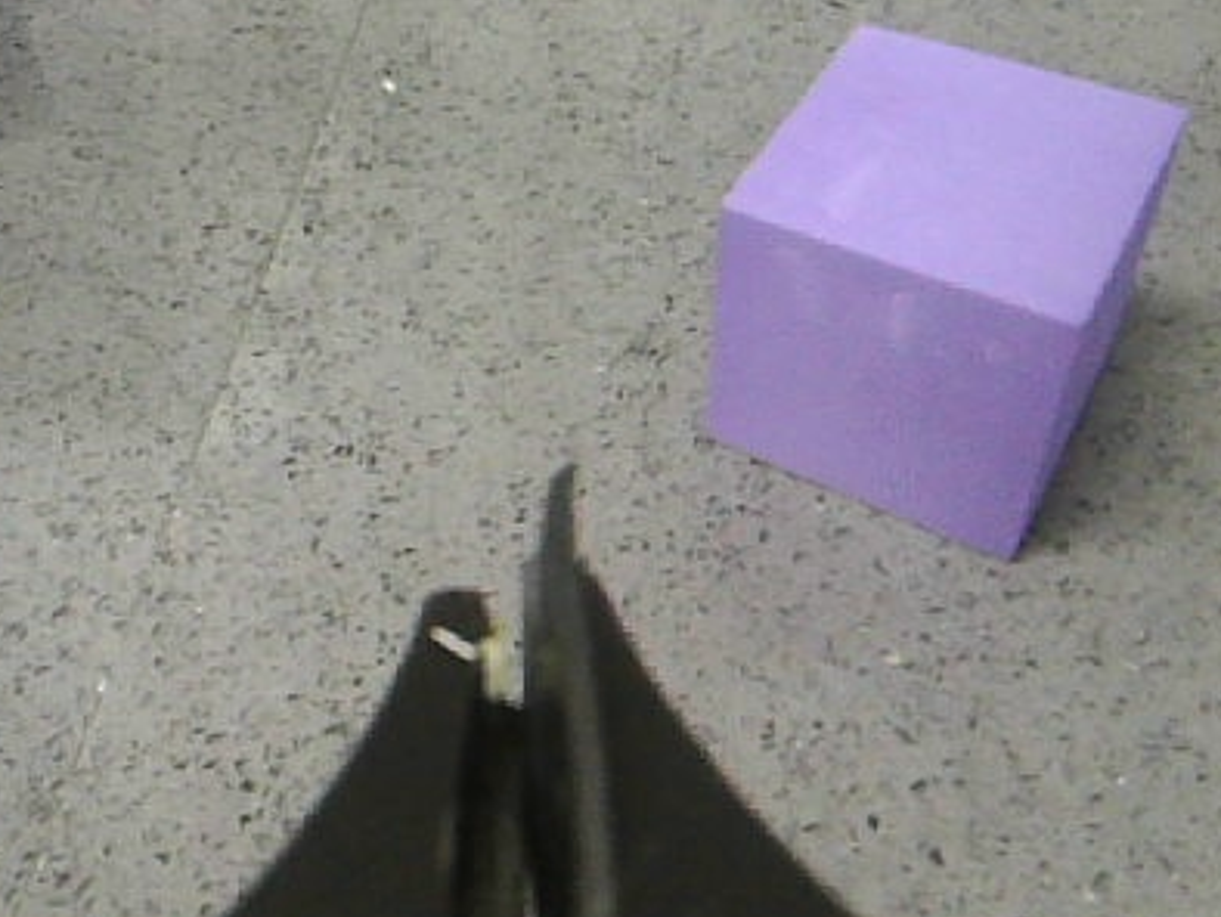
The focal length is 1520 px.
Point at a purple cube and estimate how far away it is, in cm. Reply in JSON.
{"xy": [937, 227], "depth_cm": 24.4}
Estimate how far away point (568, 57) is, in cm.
38.4
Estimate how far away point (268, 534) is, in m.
0.282
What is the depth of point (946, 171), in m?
0.254
